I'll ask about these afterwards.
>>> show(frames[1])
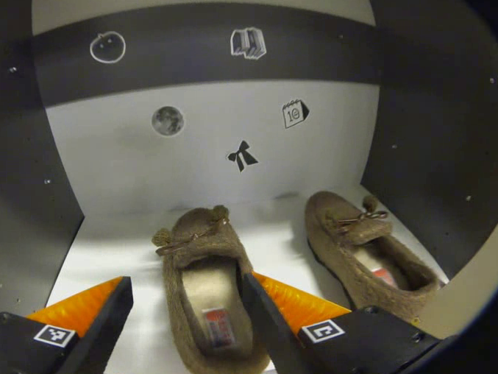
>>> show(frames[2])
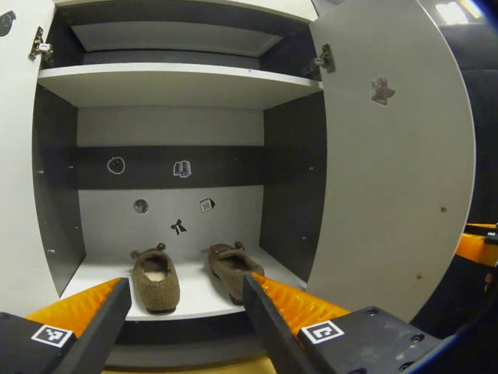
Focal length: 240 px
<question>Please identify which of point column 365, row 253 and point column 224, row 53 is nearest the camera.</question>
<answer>Point column 365, row 253</answer>
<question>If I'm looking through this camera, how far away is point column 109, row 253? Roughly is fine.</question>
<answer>52 cm</answer>
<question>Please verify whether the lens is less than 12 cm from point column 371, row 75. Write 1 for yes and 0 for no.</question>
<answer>0</answer>
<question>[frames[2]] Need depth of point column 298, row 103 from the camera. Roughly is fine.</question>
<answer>48 cm</answer>
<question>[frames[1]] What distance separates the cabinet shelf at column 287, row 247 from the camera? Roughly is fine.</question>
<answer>30 cm</answer>
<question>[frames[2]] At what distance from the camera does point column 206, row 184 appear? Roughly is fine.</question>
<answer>61 cm</answer>
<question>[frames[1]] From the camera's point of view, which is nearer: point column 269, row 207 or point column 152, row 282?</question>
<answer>Point column 152, row 282</answer>
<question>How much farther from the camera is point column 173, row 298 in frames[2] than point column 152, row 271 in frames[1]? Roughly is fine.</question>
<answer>10 cm</answer>
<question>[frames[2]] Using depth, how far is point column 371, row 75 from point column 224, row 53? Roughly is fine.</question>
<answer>44 cm</answer>
